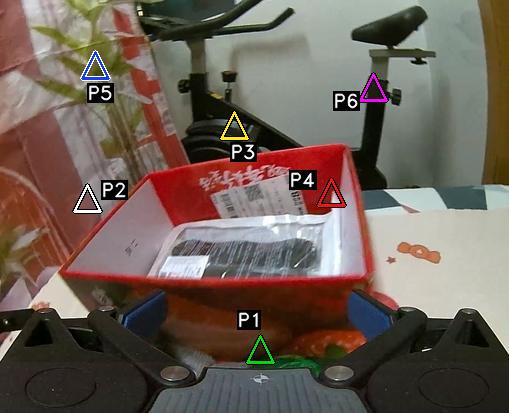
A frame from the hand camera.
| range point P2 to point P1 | 22.0 in |
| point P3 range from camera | 36.0 in |
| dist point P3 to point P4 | 24.8 in |
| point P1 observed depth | 8.7 in |
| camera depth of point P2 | 23.0 in |
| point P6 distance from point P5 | 30.1 in |
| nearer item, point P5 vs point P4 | Point P4 |
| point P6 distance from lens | 28.0 in |
